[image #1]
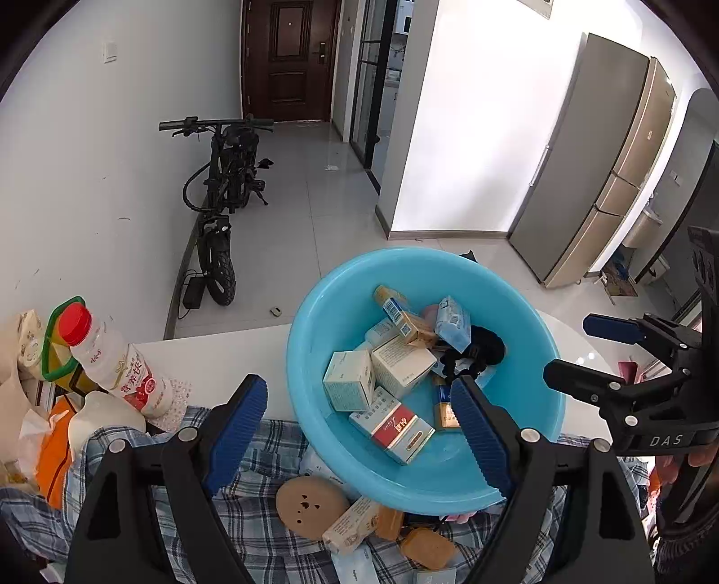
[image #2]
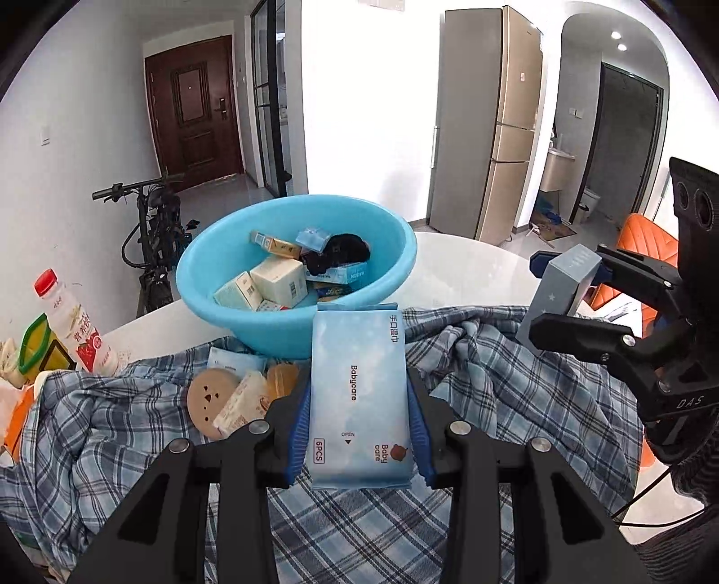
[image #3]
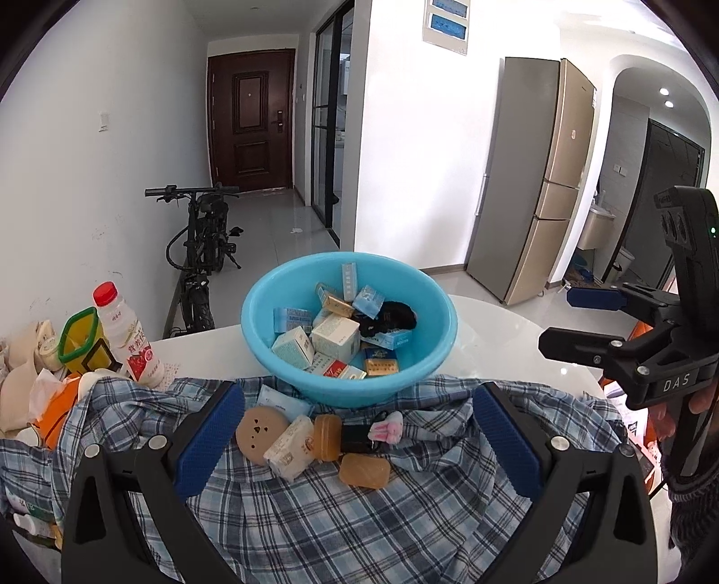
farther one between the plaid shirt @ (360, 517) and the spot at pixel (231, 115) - The spot at pixel (231, 115).
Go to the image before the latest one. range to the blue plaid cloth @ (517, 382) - 288 mm.
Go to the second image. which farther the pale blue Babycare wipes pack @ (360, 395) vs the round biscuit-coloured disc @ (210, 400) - The round biscuit-coloured disc.
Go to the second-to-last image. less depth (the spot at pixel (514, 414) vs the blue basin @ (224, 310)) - The blue basin @ (224, 310).
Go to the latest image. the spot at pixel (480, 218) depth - 1825 mm.
